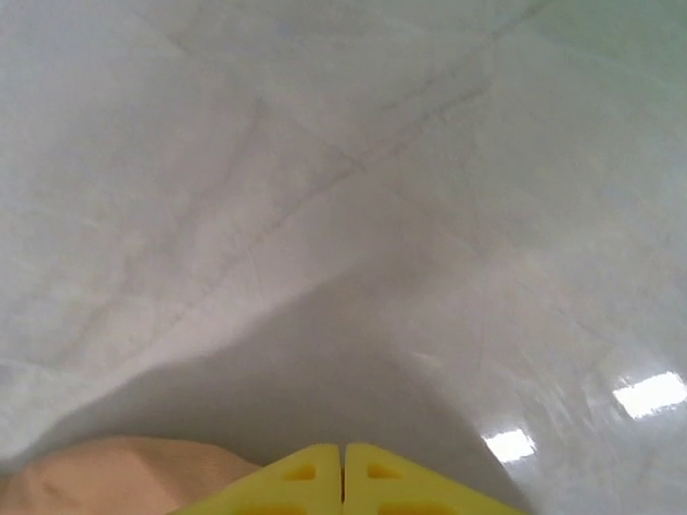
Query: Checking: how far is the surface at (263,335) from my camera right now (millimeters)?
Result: 128
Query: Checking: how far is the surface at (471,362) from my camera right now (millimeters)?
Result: 123
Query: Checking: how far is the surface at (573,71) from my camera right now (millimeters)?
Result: 107
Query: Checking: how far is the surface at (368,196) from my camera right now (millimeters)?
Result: 117
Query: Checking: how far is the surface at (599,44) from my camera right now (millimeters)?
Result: 105
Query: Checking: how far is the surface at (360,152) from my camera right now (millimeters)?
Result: 115
